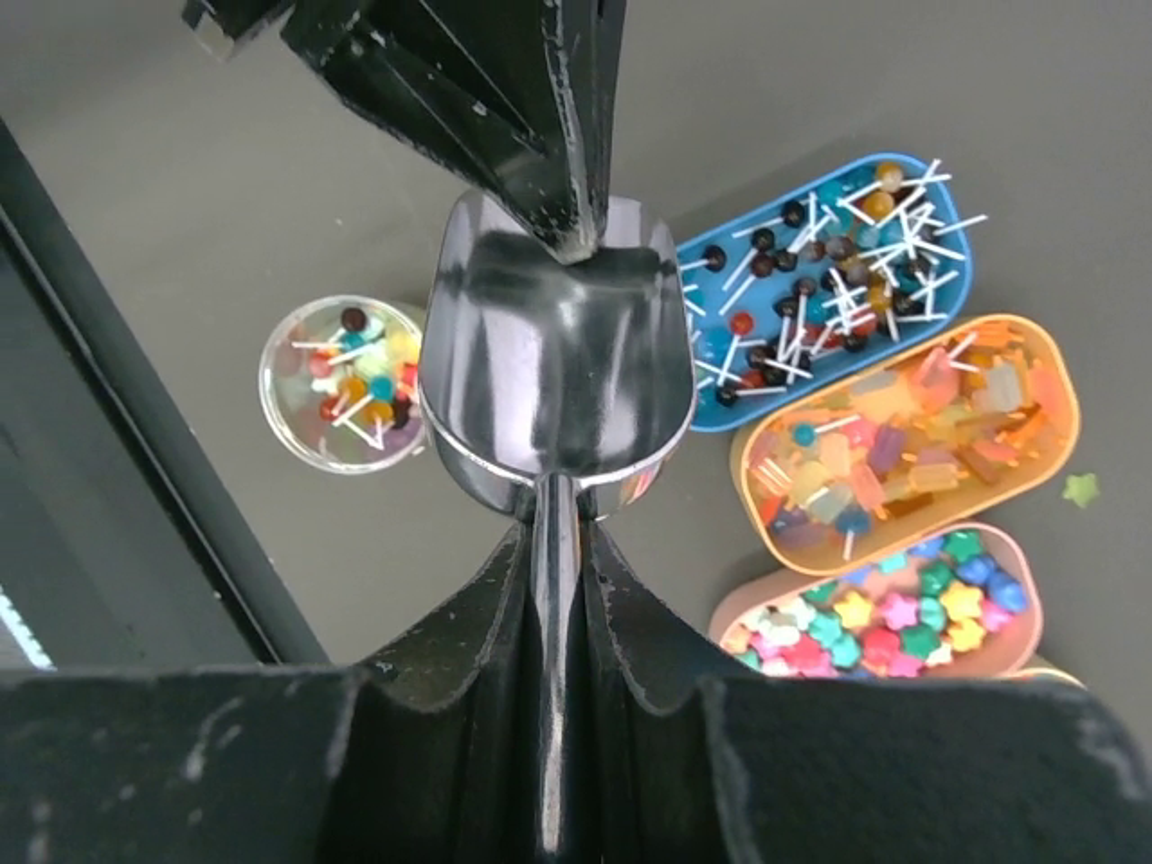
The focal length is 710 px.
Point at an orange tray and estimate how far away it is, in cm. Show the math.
Pixel: (893, 531)
Edge pixels: (753, 521), (1066, 372)
Size in pixels = sqrt((1066 - 753)^2 + (521 - 372)^2) = 347 px
Actual size: about 19.0 cm
Depth = focal length * actual size / size in pixels = 710 * 19.0 / 347 = 38.9 cm
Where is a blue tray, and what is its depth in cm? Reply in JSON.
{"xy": [713, 418], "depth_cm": 40.5}
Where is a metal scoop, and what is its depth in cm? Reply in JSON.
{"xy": [558, 391], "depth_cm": 13.1}
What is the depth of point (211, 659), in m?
0.447
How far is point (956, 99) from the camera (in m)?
0.403
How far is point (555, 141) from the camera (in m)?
0.157
